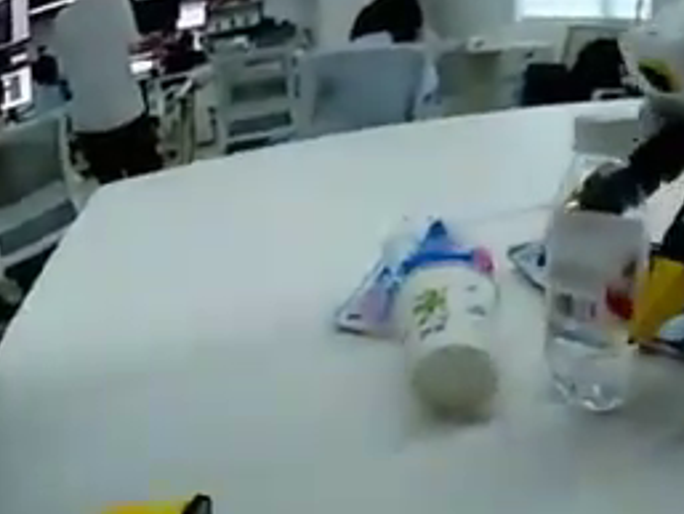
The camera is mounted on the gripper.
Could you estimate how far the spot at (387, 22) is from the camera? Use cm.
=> 202.3
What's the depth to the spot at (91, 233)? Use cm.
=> 80.2
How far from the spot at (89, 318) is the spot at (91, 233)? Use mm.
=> 302
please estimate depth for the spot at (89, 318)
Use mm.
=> 542
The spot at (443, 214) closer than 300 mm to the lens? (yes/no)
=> no
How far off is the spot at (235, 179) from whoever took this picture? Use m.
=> 0.938
